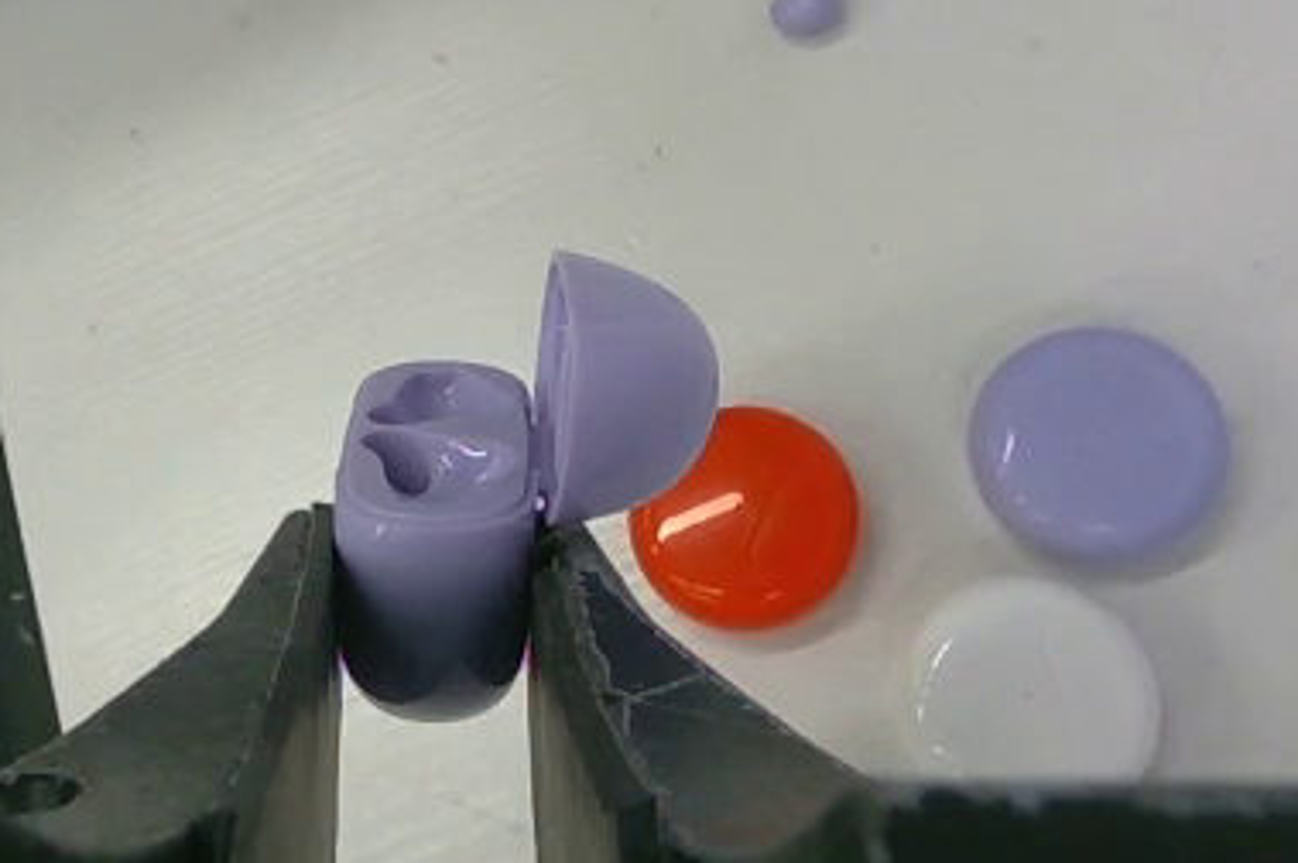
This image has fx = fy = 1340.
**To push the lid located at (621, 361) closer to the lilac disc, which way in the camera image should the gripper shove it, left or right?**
Right

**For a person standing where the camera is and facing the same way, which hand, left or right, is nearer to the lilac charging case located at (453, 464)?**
Left

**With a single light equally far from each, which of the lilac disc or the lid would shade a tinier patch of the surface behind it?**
The lid

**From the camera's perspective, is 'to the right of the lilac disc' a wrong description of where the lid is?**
Yes

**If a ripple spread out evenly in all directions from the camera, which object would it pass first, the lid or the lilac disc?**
The lid

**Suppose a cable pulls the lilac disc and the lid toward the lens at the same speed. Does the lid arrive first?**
Yes

